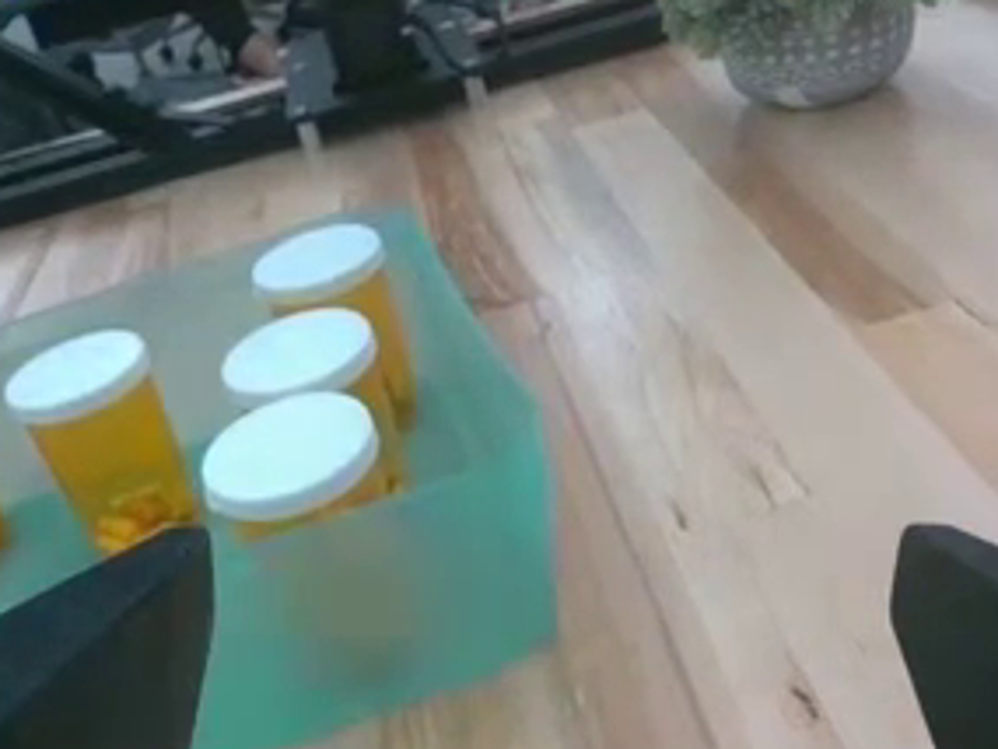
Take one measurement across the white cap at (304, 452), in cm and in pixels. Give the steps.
Physical size ≈ 4.2 cm
Endpoints: (203, 487), (372, 430)
Apparent size = √((372 − 203)² + (487 − 430)²) = 178 px
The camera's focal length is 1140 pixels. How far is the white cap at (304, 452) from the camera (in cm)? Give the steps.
Distance = focal length × physical size / apparent size = 1140 × 4.2 / 178 = 26.9 cm
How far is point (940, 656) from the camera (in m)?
0.097
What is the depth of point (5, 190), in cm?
72.7
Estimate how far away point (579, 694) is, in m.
0.282
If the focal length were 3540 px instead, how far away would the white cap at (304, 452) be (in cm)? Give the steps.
Distance = focal length × physical size / apparent size = 3540 × 4.2 / 178 = 83.5 cm
